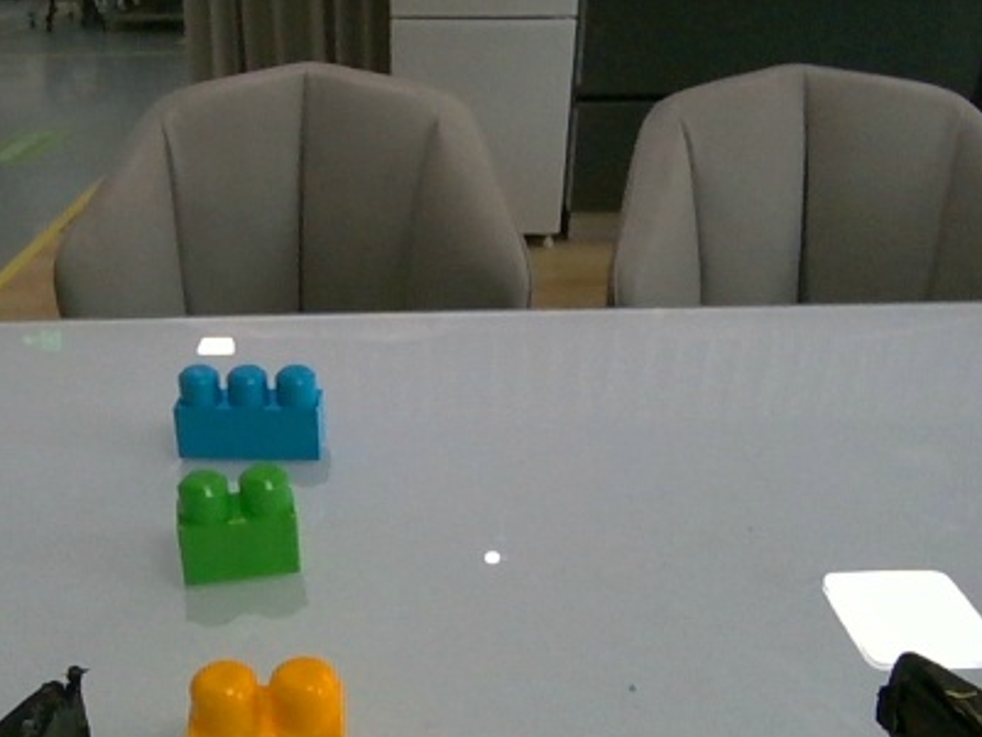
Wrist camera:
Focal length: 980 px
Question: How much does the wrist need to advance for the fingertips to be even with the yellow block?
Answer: 19.8 cm

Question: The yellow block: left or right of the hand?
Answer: left

